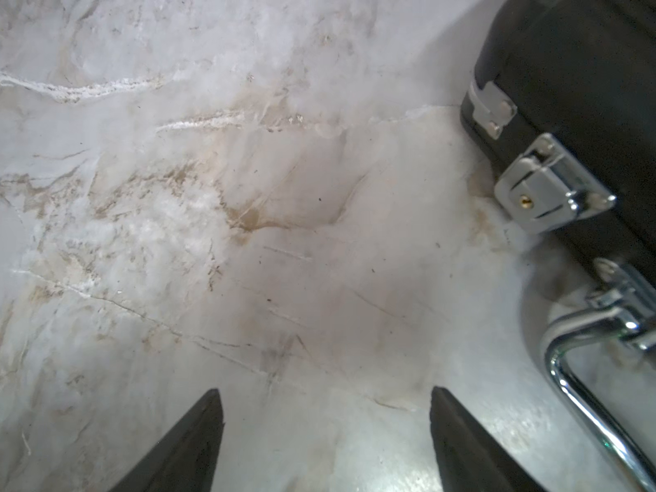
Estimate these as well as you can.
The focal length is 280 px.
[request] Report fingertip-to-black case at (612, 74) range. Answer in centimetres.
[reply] 11.8
